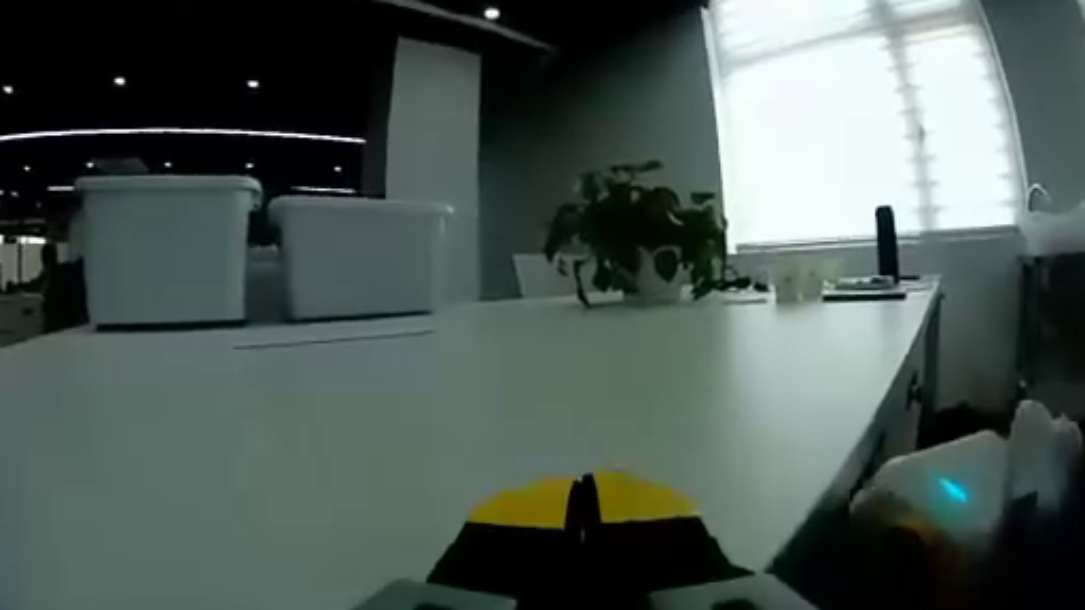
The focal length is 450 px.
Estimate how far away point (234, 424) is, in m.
0.186
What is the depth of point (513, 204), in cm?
413.7
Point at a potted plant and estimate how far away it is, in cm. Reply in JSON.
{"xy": [628, 229], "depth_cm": 92.2}
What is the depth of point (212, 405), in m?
0.210
